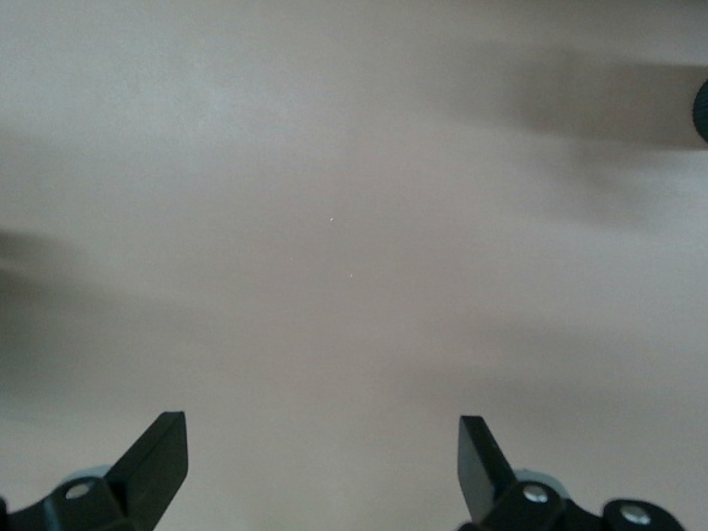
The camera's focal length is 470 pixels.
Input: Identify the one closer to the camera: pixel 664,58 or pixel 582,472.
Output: pixel 664,58
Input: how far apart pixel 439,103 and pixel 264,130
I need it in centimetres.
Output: 21.7cm
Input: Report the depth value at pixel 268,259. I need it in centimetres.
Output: 60.0cm
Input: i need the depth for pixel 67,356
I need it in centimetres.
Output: 63.5cm
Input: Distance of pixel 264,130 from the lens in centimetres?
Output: 57.3cm
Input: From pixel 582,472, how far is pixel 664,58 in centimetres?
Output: 53.8cm
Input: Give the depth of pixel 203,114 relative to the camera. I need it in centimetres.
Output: 57.4cm
